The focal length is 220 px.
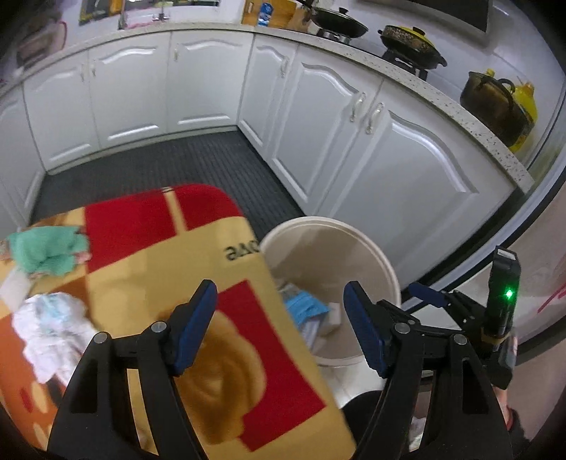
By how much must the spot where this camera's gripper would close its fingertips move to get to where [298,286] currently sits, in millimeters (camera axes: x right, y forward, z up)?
(47, 407, -104)

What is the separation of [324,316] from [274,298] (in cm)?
28.4

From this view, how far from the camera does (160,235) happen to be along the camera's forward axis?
0.227 metres

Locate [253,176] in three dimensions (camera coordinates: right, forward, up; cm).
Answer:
(-14.0, 111.7, 29.0)

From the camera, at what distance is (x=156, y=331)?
0.227 ft

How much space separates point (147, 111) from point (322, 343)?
1364mm

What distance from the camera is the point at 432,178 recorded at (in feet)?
1.432

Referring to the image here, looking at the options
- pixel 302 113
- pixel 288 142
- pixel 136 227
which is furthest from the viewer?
pixel 288 142

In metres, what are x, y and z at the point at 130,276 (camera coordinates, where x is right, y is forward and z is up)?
(-0.159, 0.188, -0.048)

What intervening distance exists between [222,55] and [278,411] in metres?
1.389

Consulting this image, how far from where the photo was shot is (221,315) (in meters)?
0.195

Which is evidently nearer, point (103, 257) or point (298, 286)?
point (103, 257)

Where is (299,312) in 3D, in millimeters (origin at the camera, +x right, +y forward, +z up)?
(41, 455, -177)

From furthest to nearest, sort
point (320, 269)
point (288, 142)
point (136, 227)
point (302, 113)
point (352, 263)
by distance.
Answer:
1. point (288, 142)
2. point (302, 113)
3. point (320, 269)
4. point (352, 263)
5. point (136, 227)

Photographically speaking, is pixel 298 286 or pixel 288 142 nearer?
pixel 298 286

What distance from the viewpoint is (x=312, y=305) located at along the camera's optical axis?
18.44 inches

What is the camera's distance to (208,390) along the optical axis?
0.483ft

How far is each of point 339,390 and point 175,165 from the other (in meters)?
1.254

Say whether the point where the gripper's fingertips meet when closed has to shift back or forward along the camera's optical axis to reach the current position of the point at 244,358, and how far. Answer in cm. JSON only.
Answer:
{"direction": "forward", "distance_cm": 4.4}

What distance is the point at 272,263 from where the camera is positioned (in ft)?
1.367

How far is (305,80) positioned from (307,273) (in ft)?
2.340

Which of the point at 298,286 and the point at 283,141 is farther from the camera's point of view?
the point at 283,141

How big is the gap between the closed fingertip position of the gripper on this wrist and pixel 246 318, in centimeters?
9.2

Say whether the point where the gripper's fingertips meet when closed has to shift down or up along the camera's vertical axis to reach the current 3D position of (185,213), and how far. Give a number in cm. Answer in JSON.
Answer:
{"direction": "up", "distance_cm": 5.7}

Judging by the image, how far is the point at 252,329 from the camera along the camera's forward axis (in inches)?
7.65

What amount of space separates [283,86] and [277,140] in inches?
10.63

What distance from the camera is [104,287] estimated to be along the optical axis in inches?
6.71
